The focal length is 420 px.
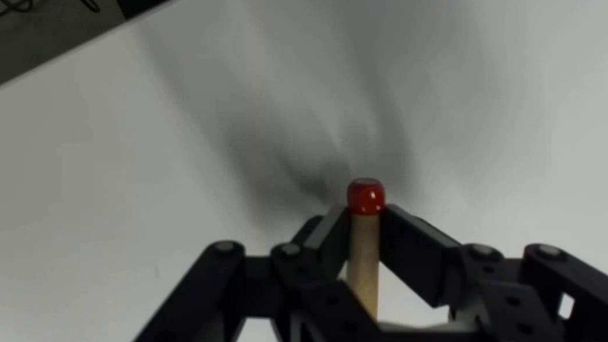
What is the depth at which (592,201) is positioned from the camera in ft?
0.622

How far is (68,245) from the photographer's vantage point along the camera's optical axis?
7.26 inches

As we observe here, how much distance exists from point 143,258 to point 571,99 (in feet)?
0.630

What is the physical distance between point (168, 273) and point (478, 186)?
0.142m

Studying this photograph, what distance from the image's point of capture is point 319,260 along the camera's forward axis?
125mm

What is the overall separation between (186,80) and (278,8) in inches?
1.78

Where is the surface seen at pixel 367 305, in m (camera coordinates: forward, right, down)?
(0.095, 0.014, 0.030)

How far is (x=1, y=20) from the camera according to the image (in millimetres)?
846

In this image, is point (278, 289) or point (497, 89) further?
point (497, 89)

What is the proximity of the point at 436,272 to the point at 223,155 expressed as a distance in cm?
9.5

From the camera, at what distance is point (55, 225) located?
0.595 feet

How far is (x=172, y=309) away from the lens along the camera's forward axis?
9.6 cm

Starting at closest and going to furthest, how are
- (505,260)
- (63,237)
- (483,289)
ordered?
(483,289) → (505,260) → (63,237)

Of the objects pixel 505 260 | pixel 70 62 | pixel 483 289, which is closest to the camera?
pixel 483 289

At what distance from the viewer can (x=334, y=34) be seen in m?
0.165

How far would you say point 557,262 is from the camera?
124mm

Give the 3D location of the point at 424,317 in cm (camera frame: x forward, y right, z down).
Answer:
(13.1, 3.7, 4.5)

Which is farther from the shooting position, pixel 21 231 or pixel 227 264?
pixel 21 231

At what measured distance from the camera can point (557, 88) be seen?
0.574 ft

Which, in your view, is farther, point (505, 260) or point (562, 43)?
point (562, 43)

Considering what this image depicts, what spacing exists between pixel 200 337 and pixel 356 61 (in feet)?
0.391

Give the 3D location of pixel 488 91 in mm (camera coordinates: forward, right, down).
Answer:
(174, 73, -32)

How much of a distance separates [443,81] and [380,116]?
28 millimetres
